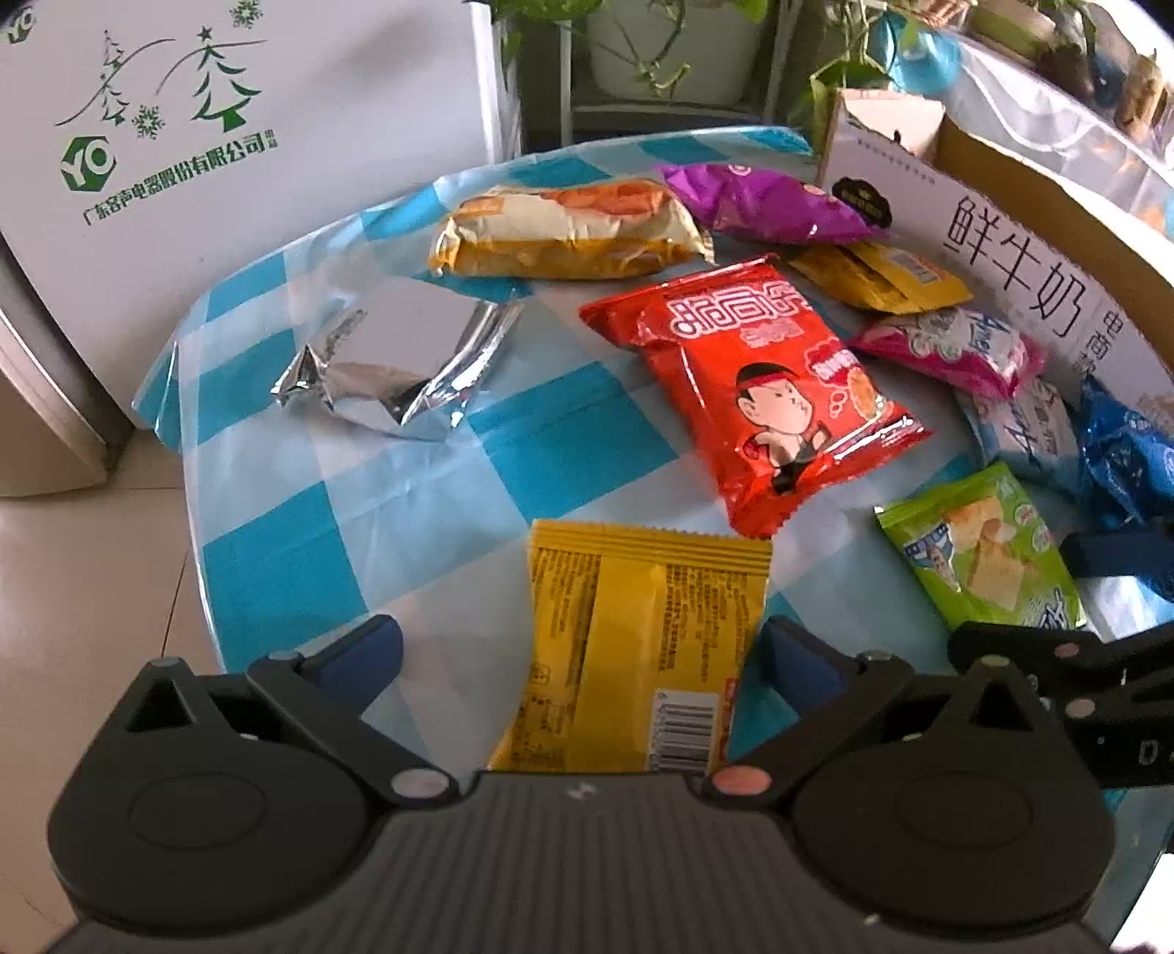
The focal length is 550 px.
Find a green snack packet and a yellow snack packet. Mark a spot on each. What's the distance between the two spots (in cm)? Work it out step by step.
Green snack packet: at (976, 541), depth ≈ 15.4 cm
Yellow snack packet: at (646, 621), depth ≈ 13.4 cm
Offset in the image plane ≈ 12.2 cm
Depth offset = 15.4 − 13.4 = 2.0 cm
Total distance = √(offset in the image plane² + depth offset²) = √(12.2² + 2.0²) = 12.4 cm
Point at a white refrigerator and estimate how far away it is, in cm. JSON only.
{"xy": [234, 87], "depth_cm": 23.9}
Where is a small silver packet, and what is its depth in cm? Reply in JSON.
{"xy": [401, 365], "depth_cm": 17.6}
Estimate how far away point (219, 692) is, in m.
0.07
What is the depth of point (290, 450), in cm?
19.0
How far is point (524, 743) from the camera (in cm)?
12.1
